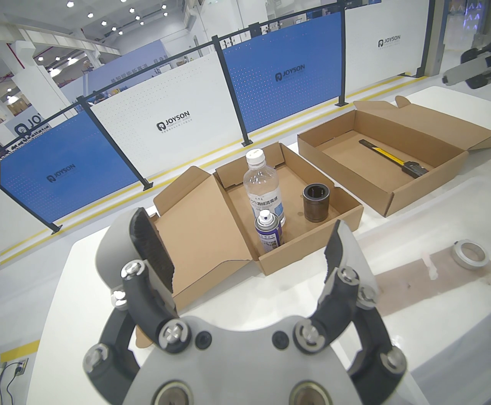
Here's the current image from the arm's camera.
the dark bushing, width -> 1.9 in.
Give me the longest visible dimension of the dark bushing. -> 3.2 in.
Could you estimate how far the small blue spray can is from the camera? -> 12.0 in.
